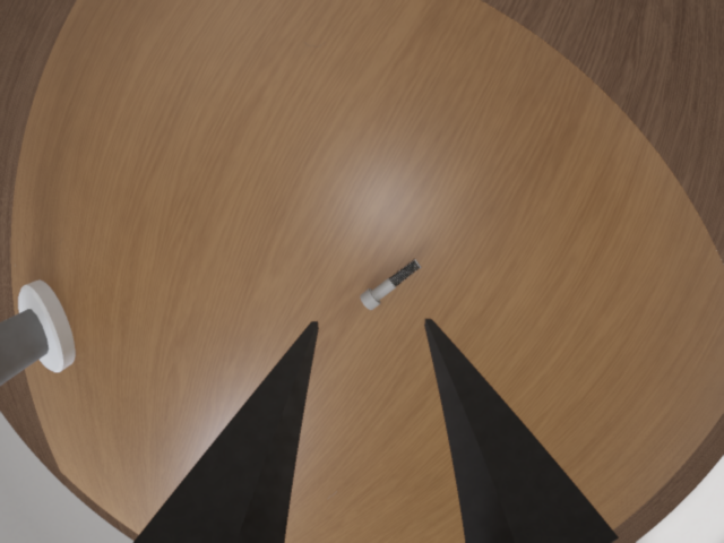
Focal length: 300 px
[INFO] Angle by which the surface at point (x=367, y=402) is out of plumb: 90°
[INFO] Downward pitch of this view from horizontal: 75°
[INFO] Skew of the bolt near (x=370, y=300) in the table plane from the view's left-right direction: 40°
